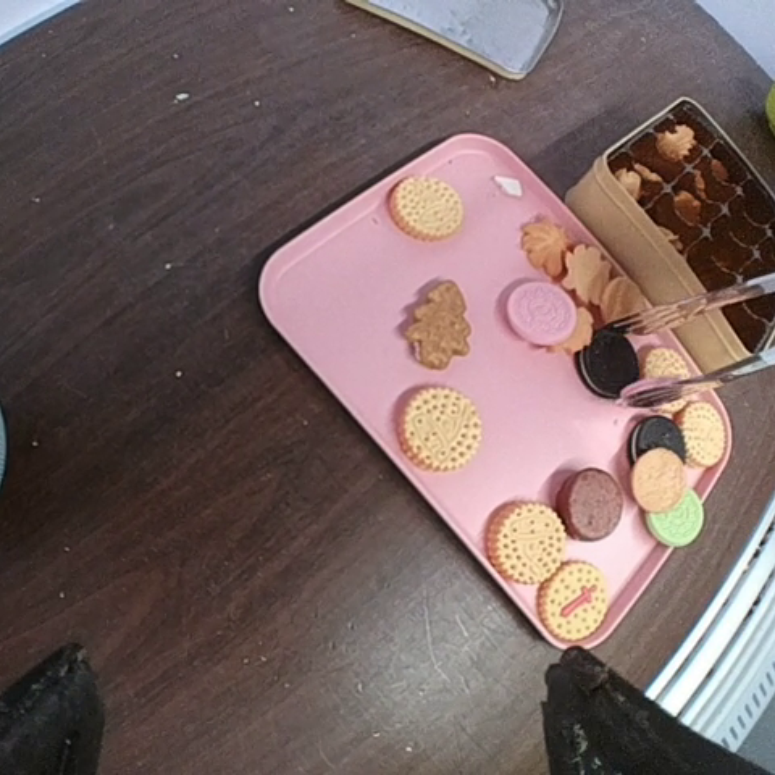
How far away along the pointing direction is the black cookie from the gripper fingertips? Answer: 24 cm
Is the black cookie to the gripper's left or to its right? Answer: right
